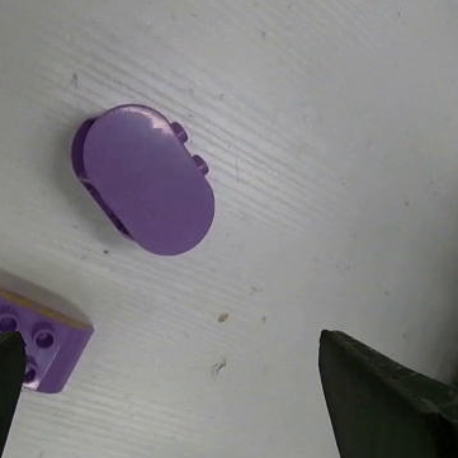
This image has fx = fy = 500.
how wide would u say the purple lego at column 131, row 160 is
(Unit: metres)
About 0.040 m, judging by the image.

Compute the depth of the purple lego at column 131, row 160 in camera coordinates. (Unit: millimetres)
188 mm.

